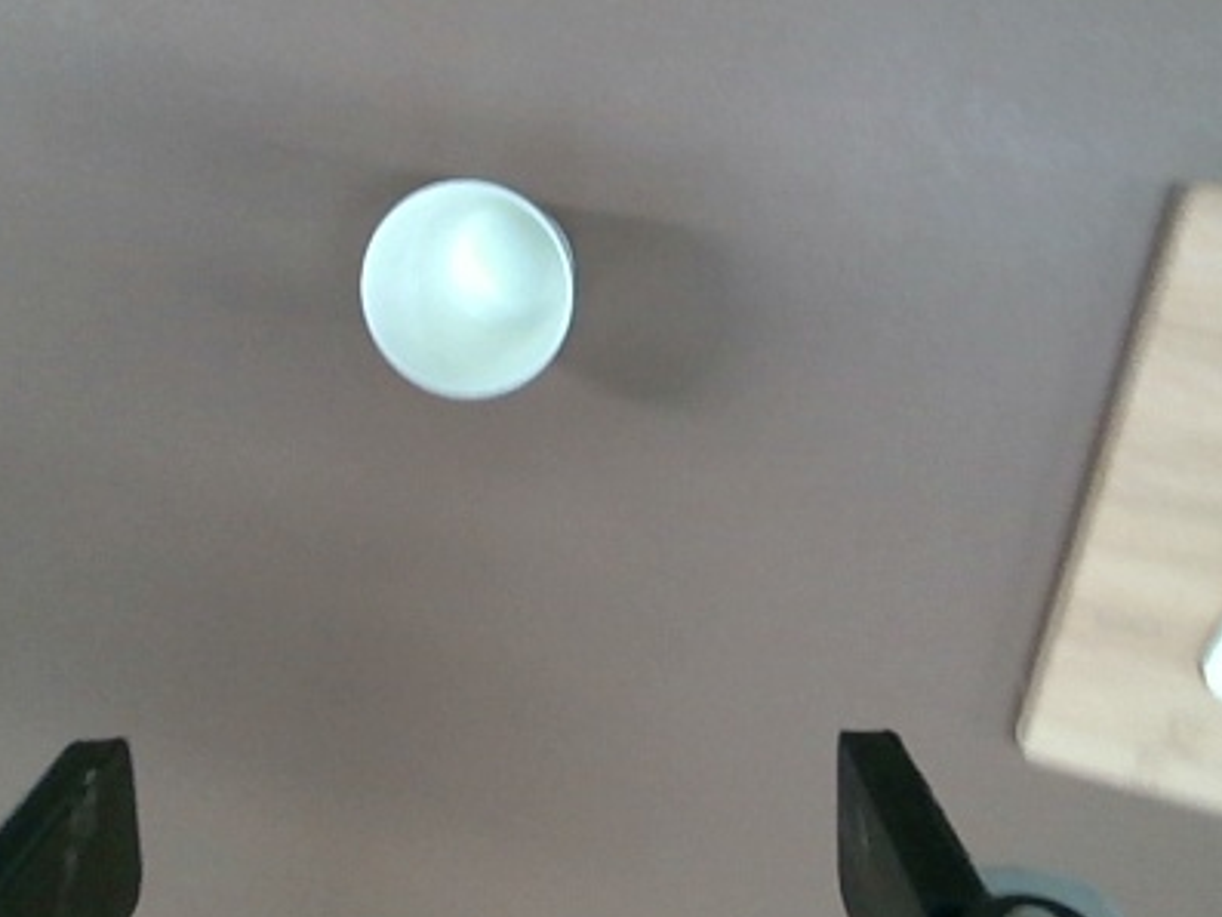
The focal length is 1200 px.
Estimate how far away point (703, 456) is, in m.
0.499
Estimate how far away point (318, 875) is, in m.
0.554
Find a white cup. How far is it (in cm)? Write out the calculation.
Position in the image: (466, 278)
Opposite edges: (467, 180), (467, 398)
Span in pixels = 398 - 180 = 218 px
Actual span ≈ 7.8 cm
Distance = focal length × actual span / span in pixels = 1200 × 7.8 / 218 = 42.9 cm
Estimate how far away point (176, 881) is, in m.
0.566
